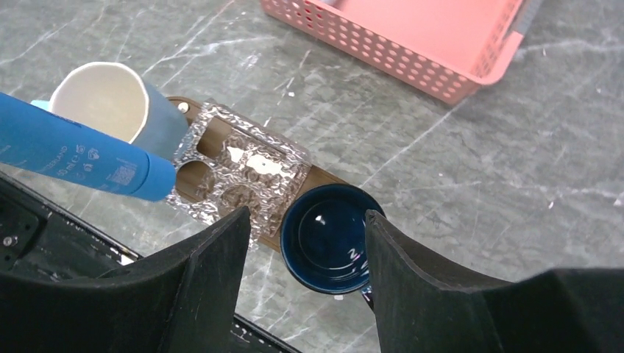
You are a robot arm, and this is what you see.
Along the approach vector, what's the offset from the TCP to the tray at pixel (319, 176)? A rough figure will do.
=> 14 centimetres.
Along the approach vector, what's the offset from the TCP to the light blue mug at pixel (104, 98)? A rough figure will do.
=> 15 centimetres.
Along the approach vector, what's the offset from the TCP to the pink basket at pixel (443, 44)? A rough figure will do.
=> 29 centimetres.
If you want to line up with the small blue tube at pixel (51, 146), is it a left or a right move?
=> Left.
gripper has to go left to reach the light blue mug at pixel (104, 98)?
=> Yes.
Tell me whether the pink basket is left or right of the end effector.
=> Right.
The small blue tube — depth? A rough figure will do.
=> 14 centimetres.
